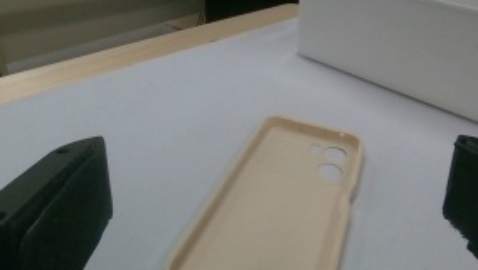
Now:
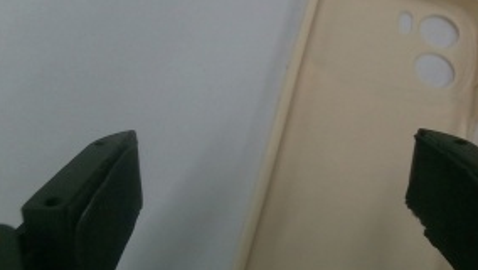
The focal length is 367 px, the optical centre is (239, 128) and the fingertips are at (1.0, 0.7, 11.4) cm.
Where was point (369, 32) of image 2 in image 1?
[291, 151]
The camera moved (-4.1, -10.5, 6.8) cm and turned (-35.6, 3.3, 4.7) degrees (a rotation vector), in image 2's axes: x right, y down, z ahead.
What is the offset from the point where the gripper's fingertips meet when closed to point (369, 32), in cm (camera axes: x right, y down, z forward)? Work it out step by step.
Match in image 1: (291, 151)
Lens distortion: small
Without the rotation = (291, 151) rotated by (35.6, -3.3, -4.7) degrees = (268, -105)
Shift in y = -105 - 32 = -137 px
Pixels from centre = -105 - 128 = -233 px
Depth = (focal length * move down - pixels from centre * move ahead) / shift = (367 * (-10.5) - (-233) * 6.8) / (-137) = (-3853.5 - (-1584.4)) / (-137) = -2269.1 / (-137) = 16.6 cm
Right of the camera = (x - centre x) * depth / focal length = (369 - 239) * 16.6 / 367 = 5.9 cm
Down from the camera = (y - centre y) * depth / focal length = (32 - 128) * 16.6 / 367 = -4.3 cm
Offset = (right, down, depth) - fingertips = (5.9, -4.3, 16.6) - (1.0, 0.7, 11.4) = (4.9, -5.0, 5.2) cm
Between the fingers? no
